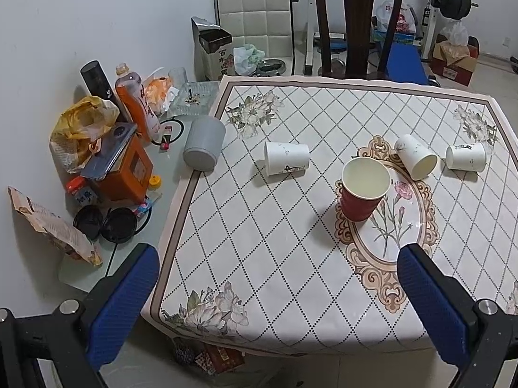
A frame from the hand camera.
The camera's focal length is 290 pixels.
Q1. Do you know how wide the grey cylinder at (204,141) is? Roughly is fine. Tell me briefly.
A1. For the grey cylinder at (204,141), the width is 8 centimetres.

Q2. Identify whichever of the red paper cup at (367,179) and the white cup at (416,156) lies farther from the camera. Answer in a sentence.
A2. Ranking the red paper cup at (367,179) and the white cup at (416,156) by depth, the farther comes out as the white cup.

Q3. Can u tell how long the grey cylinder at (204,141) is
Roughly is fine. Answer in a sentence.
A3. Based on the photo, the length of the grey cylinder at (204,141) is estimated at 13 centimetres.

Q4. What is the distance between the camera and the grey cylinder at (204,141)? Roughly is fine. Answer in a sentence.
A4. The grey cylinder at (204,141) is at a depth of 63 centimetres.

